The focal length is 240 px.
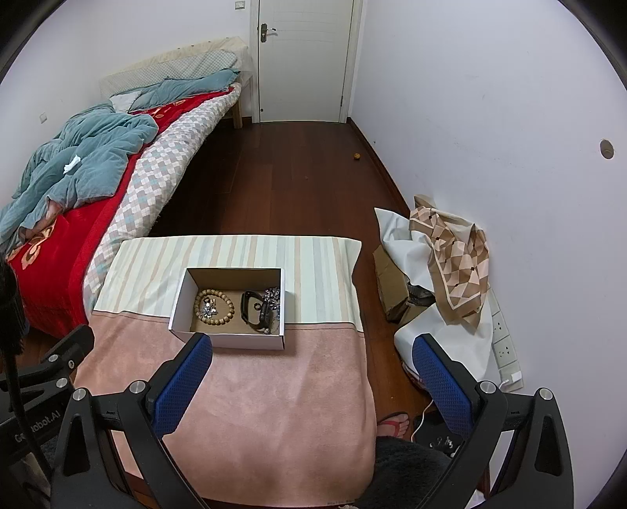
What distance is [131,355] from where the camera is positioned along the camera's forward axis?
34.3 centimetres

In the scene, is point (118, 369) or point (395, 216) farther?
point (395, 216)

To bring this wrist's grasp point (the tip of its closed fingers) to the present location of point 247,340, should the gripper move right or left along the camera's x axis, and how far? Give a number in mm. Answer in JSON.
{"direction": "left", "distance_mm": 98}

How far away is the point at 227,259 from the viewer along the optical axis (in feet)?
1.626

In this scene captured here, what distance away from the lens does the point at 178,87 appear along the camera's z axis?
130.3 cm

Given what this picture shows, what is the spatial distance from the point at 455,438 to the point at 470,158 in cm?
100.9

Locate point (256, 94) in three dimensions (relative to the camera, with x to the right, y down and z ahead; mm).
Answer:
(-523, -1610, 1812)

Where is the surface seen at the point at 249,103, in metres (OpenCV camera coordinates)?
(-0.595, -1.558, 1.873)

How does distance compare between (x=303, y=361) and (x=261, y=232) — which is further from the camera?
(x=261, y=232)

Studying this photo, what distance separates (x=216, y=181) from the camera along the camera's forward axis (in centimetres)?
141.0

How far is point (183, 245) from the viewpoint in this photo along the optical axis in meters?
0.511

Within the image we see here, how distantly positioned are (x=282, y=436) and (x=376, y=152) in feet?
5.848

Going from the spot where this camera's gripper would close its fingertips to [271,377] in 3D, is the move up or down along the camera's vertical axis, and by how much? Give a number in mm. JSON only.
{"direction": "down", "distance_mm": 145}

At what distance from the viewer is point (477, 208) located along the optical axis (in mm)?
693

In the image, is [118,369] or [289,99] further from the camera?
[289,99]

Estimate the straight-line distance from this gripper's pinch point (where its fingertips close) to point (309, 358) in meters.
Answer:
0.281

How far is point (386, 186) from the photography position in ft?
4.894

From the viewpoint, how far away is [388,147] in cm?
139.2

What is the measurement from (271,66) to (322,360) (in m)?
2.314

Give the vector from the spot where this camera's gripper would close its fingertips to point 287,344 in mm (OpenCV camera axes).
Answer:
(-42, 97, 267)

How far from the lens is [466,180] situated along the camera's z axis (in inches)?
28.59

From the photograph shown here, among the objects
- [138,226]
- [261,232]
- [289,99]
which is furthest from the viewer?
[289,99]

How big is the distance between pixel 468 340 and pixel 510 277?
245mm

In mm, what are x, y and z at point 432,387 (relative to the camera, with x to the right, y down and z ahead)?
(52, 53, 86)

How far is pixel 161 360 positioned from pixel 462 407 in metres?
0.452

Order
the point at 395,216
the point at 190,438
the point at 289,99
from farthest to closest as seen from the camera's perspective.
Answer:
1. the point at 289,99
2. the point at 395,216
3. the point at 190,438

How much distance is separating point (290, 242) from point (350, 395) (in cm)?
34.0
